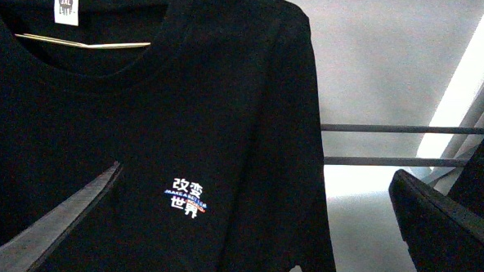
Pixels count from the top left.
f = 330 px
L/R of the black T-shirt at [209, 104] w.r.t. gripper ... left
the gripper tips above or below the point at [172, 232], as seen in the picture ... above
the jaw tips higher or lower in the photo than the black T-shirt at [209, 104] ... lower
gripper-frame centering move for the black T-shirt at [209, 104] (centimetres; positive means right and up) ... (-2, -6)
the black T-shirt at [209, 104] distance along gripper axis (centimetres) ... 17
